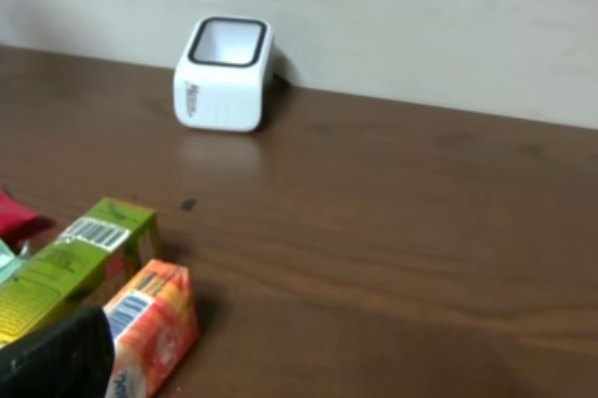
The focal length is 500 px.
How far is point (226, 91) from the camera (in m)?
0.488
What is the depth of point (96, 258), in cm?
26.0
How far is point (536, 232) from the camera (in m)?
0.405
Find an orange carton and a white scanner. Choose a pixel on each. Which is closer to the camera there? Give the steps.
Orange carton: at (150, 312), depth ~ 23.9 cm
White scanner: at (223, 76), depth ~ 48.5 cm
Comparison: 23.9 < 48.5
Closer to the camera: orange carton
